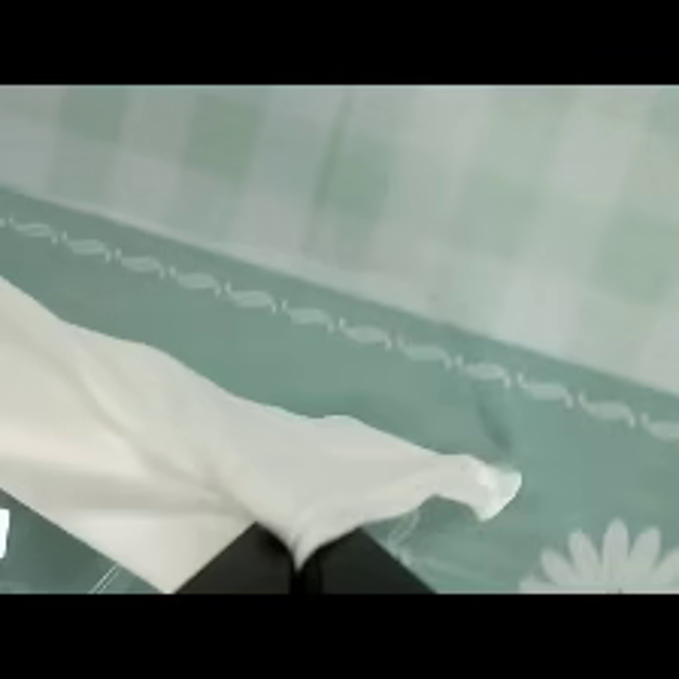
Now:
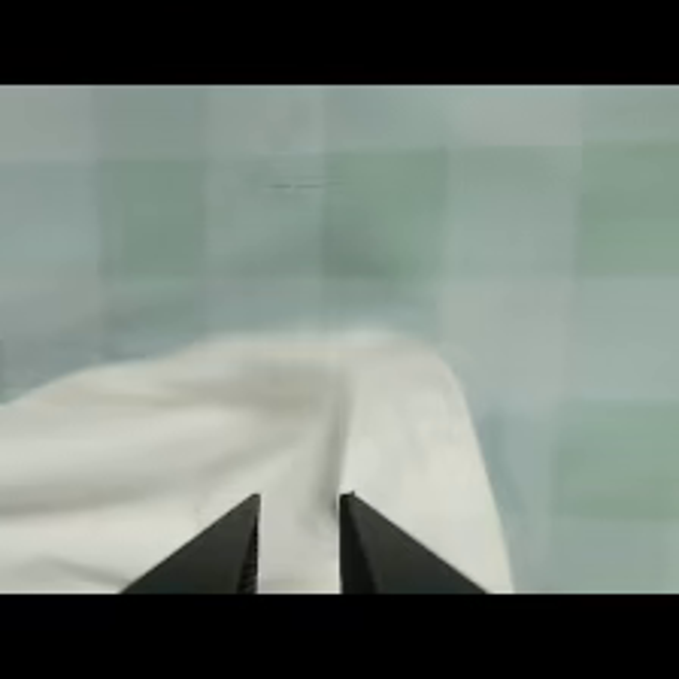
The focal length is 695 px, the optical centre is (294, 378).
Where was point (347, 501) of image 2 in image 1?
on the gripper
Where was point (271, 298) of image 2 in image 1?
out of view
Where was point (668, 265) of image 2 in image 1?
out of view
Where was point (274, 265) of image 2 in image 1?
out of view
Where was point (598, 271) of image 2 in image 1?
out of view
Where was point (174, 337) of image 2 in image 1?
out of view
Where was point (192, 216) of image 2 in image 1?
out of view
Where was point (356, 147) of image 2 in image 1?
out of view
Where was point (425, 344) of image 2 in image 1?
out of view
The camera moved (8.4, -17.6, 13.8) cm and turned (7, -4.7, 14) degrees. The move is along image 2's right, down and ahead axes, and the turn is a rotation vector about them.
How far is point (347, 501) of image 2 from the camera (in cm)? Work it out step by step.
Match in image 1: it moves with the camera, so can't triangulate
Depth by eye ≈ 19.0 cm
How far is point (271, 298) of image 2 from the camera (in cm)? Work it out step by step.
Match in image 1: out of view, so can't triangulate
Depth by eye ≈ 23.2 cm
